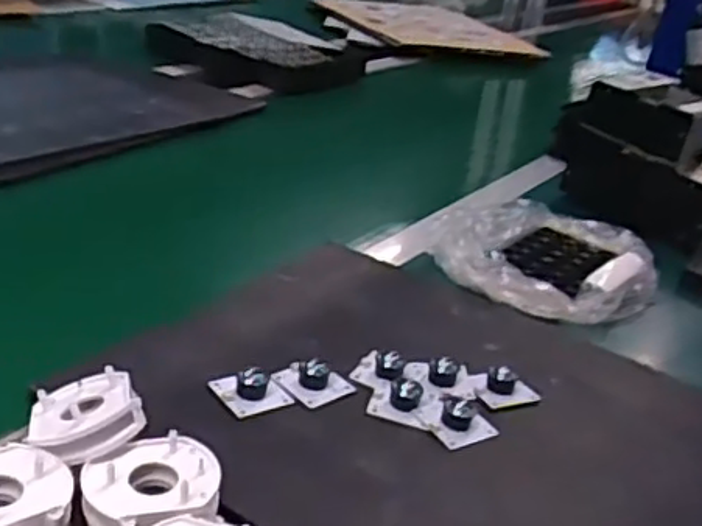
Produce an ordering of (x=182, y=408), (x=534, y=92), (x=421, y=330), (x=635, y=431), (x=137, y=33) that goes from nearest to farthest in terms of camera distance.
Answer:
(x=182, y=408) → (x=635, y=431) → (x=421, y=330) → (x=137, y=33) → (x=534, y=92)

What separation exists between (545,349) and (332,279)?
19.0 cm

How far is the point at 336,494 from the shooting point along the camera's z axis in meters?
0.52

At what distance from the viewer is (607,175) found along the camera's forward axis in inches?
41.95

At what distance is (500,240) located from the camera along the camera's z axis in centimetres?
89.7

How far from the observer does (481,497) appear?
0.54 metres

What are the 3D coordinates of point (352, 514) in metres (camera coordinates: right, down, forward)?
(0.001, 0.144, 0.503)

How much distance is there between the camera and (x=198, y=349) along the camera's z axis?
634 mm

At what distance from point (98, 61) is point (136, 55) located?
81mm

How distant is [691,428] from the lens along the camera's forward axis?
0.64m

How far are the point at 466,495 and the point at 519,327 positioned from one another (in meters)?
0.25

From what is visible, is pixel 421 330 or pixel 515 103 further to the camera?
pixel 515 103

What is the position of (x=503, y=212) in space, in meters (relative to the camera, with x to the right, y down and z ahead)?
(0.159, -0.053, 0.926)

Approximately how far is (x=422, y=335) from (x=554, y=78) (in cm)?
184.3

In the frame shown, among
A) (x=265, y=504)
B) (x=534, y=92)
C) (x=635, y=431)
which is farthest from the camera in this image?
(x=534, y=92)

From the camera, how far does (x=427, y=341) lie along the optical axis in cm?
68.1

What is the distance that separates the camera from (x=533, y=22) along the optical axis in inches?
95.79

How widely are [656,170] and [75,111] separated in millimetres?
715

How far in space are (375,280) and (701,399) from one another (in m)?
0.28

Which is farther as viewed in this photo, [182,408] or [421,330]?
[421,330]

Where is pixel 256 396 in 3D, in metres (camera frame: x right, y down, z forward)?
(-0.063, 0.089, 0.585)

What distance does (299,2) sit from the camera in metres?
2.07

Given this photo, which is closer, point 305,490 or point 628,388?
point 305,490
